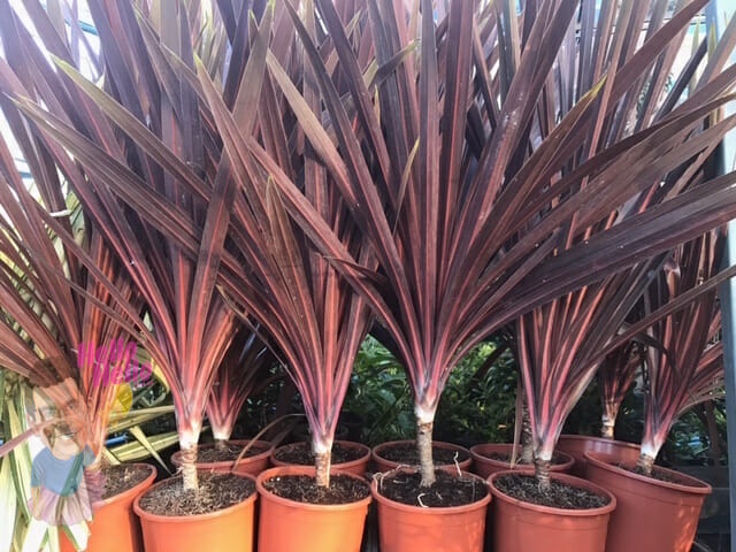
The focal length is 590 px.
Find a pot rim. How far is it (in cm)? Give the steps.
Pixel: (652, 481)
Edges: (585, 459), (712, 491)
Size in pixels = sqrt((712 - 585)^2 + (491 - 459)^2) = 131 px
True size ≈ 24.2 cm
Distance = focal length * true size / size in pixels = 590 * 24.2 / 131 = 109.0 cm
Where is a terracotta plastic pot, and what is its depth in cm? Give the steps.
Pixel: (501, 466)
Edges: (473, 458), (573, 464)
Size in pixels = sqrt((573 - 473)^2 + (464 - 458)^2) = 100 px
True size ≈ 20.8 cm
Distance = focal length * true size / size in pixels = 590 * 20.8 / 100 = 122.7 cm
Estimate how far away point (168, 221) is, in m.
0.941
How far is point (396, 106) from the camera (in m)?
0.976
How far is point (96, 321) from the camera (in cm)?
109.3
